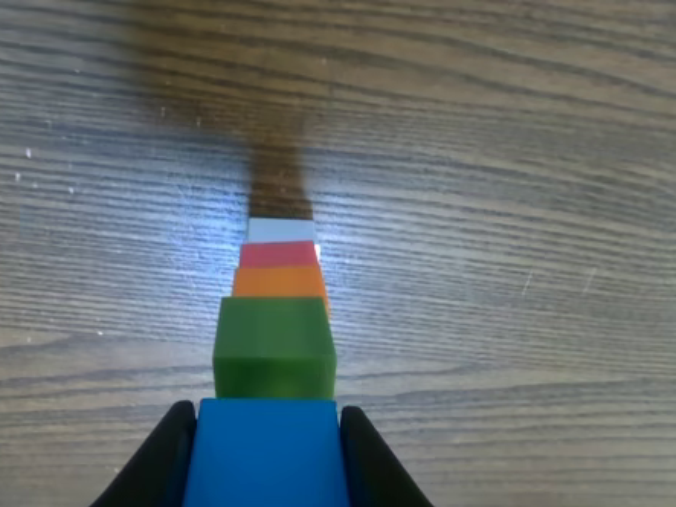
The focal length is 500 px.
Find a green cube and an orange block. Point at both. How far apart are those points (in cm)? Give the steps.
Green cube: at (272, 350), depth: about 11.1 cm
Orange block: at (296, 281), depth: about 14.0 cm
Difference in the image plane: about 1.7 cm
Depth difference = 14.0 - 11.1 = 2.9 cm
Total distance = sqrt(difference in the image plane^2 + depth difference^2) = sqrt(1.7^2 + 2.9^2) = 3.4 cm
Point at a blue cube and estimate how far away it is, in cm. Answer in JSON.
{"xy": [266, 501], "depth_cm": 7.6}
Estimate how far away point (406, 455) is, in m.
0.255
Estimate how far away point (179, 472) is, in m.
0.080
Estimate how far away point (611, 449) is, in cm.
25.3
